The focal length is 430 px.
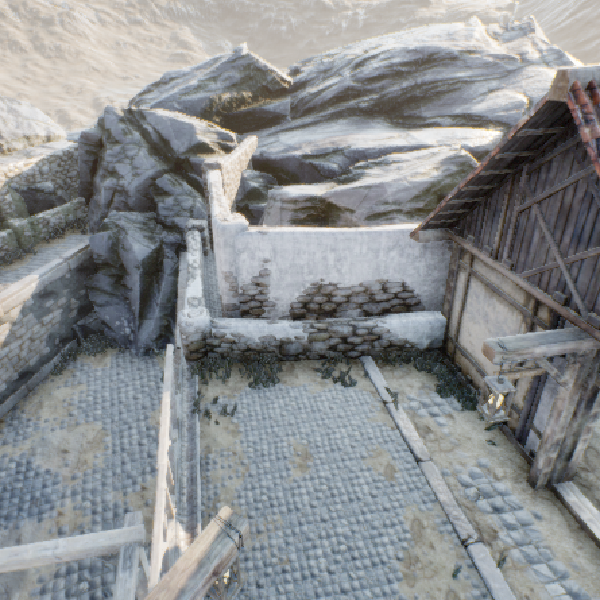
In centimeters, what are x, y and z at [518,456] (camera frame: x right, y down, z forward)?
(373, 268, 797)

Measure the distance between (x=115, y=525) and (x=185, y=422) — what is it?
3964 mm

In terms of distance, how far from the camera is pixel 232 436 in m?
8.24

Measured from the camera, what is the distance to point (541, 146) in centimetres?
617

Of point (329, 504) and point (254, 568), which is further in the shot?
point (329, 504)

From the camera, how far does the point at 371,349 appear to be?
10.2 meters

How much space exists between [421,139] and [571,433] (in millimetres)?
12948

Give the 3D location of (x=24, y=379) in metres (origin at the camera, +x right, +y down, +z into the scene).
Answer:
(-9.27, 2.65, 13.86)

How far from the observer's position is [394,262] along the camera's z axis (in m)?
9.62

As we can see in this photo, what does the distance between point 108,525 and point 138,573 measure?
13.0ft

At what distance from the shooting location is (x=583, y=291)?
19.5ft

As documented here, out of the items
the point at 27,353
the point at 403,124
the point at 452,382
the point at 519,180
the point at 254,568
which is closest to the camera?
the point at 254,568

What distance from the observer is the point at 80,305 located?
52.9 ft

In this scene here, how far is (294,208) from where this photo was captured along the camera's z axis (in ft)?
45.1

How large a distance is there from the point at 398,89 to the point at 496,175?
15449 mm

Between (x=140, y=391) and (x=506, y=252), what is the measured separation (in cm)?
1159

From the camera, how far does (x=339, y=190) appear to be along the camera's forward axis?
13.0 metres

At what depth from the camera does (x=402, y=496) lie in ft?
23.7

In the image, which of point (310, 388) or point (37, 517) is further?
point (37, 517)

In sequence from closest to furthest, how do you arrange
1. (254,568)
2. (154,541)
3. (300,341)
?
(154,541), (254,568), (300,341)

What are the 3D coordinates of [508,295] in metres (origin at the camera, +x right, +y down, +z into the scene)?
(3.54, -0.10, 7.76)

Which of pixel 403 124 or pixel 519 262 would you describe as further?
pixel 403 124

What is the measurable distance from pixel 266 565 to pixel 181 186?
1379cm
